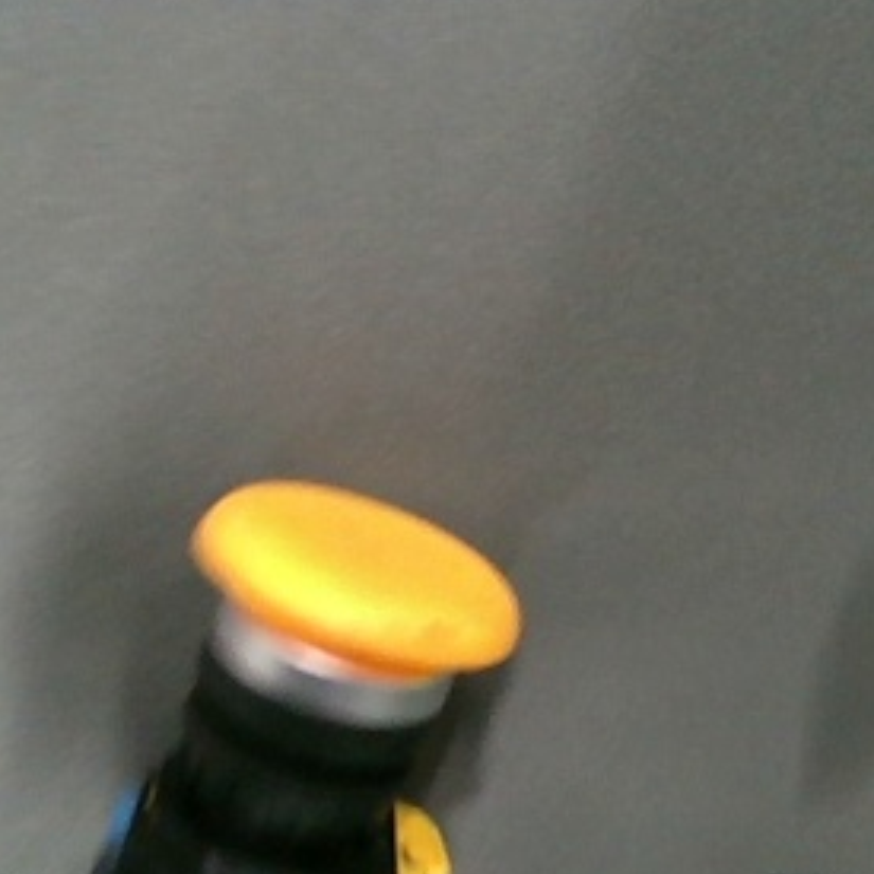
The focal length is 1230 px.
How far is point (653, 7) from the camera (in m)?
0.154
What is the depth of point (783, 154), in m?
0.159
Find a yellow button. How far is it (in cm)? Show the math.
Location: (332, 567)
Edges: (204, 517), (514, 641)
Size in pixels = sqrt((514 - 204)^2 + (641 - 517)^2) = 334 px
Physical size ≈ 3.9 cm
Distance from the camera = focal length * physical size / size in pixels = 1230 * 3.9 / 334 = 14.4 cm
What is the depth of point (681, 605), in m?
0.170
